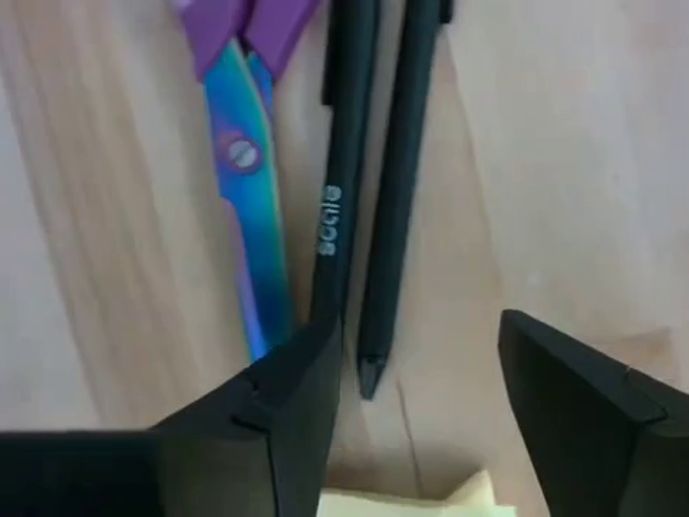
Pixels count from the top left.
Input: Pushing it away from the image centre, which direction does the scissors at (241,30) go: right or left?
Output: left
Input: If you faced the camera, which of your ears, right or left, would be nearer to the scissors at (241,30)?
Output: right
